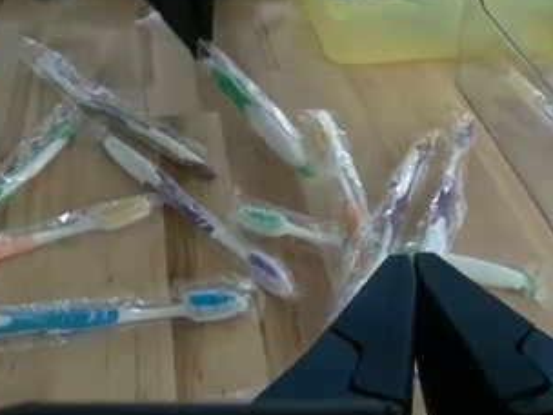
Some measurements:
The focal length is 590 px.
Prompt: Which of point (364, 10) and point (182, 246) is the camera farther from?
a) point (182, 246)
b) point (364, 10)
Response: b

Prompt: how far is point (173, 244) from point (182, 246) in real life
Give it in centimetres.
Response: 0.5 centimetres

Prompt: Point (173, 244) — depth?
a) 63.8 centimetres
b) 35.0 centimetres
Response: b

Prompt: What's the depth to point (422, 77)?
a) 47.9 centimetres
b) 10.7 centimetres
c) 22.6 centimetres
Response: a

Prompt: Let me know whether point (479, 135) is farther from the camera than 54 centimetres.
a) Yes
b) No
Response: b

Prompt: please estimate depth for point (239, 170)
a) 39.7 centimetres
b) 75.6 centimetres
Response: a

